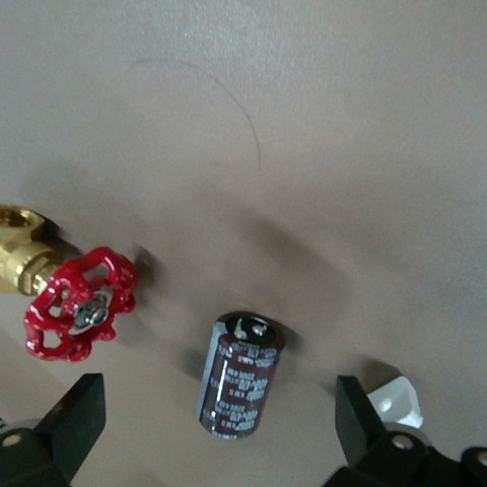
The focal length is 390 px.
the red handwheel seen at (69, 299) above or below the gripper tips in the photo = Above
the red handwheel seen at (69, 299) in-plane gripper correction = Left by 5.4 cm, up by 4.5 cm
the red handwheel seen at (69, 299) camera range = 14.3 cm
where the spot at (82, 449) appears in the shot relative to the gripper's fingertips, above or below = Below
